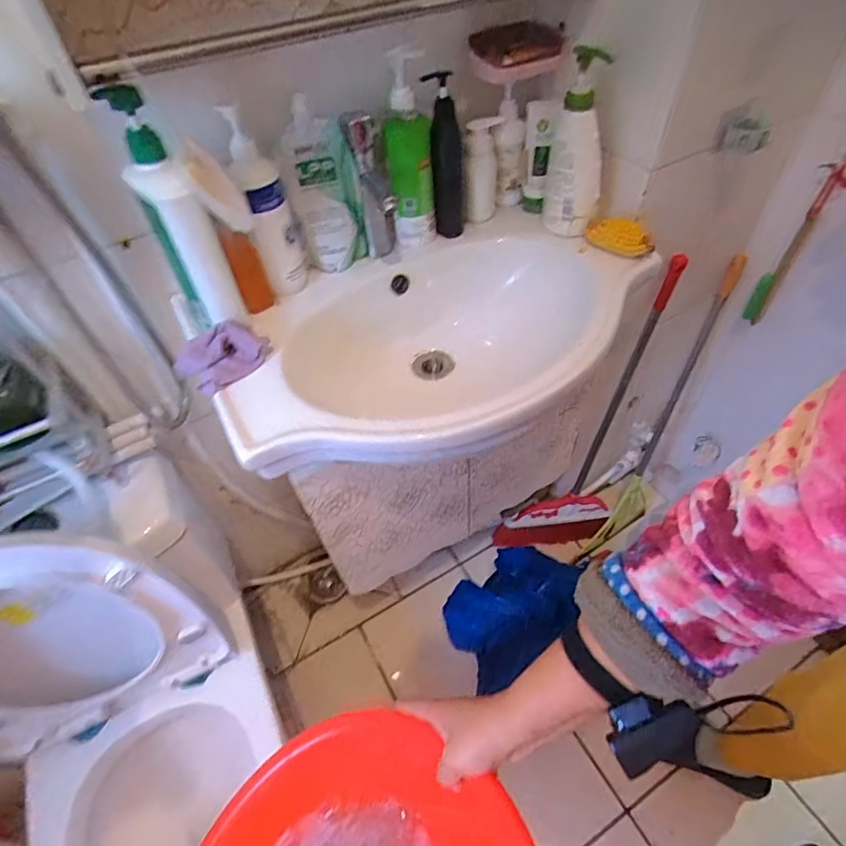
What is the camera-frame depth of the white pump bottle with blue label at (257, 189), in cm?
64.6
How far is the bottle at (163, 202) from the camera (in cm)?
56.1
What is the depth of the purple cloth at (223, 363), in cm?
61.6
